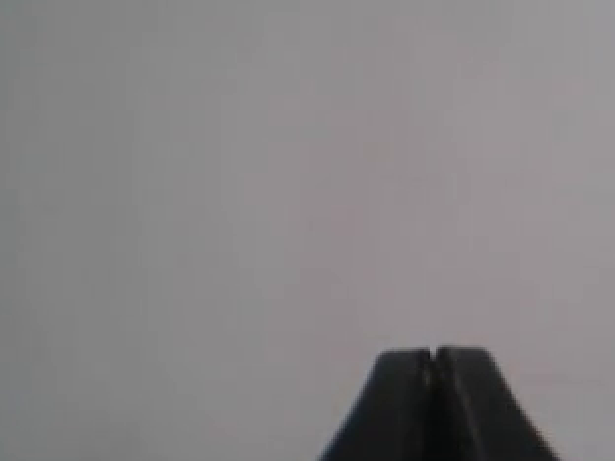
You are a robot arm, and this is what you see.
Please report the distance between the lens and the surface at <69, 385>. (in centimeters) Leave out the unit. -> 66
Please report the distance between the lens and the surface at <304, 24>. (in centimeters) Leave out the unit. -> 64
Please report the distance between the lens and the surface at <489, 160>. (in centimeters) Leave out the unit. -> 67
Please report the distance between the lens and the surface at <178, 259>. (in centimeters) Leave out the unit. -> 66
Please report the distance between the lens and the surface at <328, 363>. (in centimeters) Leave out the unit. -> 68
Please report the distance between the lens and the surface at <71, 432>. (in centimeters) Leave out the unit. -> 67
